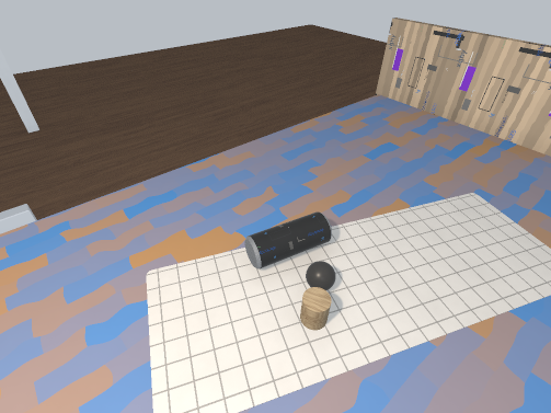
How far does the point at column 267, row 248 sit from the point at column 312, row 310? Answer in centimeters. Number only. 11.4
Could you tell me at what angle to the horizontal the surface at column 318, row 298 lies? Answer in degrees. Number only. 0
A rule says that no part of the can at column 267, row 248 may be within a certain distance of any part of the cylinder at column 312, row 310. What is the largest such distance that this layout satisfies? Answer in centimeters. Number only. 7.6
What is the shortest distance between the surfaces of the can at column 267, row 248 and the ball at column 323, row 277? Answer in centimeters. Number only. 3.2
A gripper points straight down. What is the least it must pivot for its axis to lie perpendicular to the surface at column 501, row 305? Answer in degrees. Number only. 0
